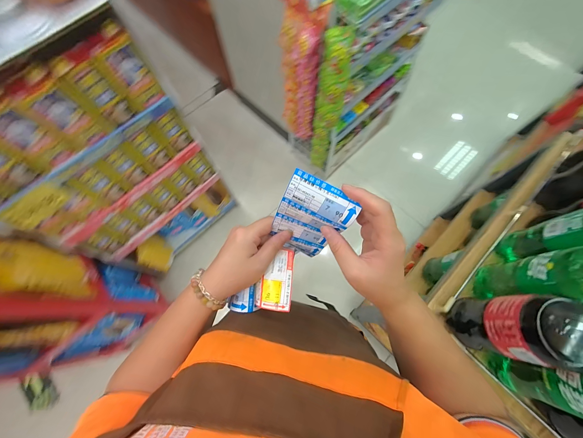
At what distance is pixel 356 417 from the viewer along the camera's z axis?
201 millimetres

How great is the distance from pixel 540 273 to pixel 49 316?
3.859ft

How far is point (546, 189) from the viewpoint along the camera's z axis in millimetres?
624

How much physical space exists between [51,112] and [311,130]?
95.2 cm

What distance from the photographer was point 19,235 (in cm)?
71.8

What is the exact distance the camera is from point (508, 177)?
3.062 feet

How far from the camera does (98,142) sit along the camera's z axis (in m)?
0.713

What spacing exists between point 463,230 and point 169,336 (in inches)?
42.78

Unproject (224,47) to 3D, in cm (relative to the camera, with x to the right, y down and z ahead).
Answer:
(-38.1, -97.9, 142.0)

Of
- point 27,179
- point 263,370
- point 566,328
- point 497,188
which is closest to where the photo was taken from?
point 263,370

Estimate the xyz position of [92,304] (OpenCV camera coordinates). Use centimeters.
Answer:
(-66.0, 28.3, 82.6)

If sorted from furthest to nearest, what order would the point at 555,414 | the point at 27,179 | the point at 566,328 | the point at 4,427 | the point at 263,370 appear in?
the point at 4,427 > the point at 27,179 > the point at 555,414 > the point at 566,328 > the point at 263,370

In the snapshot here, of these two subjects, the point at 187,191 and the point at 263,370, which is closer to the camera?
the point at 263,370

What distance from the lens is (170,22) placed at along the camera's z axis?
1.726 m

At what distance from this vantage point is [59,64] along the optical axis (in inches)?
21.49

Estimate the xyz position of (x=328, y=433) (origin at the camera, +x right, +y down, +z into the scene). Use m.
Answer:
(0.028, 0.163, 0.188)

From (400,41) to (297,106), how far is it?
1.749 ft

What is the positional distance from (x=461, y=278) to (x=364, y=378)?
492 millimetres

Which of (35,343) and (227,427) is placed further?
(35,343)

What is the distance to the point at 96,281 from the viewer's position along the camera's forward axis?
2.964 ft

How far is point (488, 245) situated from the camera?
61.2 cm

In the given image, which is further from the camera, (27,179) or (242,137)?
(242,137)

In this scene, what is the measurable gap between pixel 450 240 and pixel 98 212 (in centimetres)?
129.6
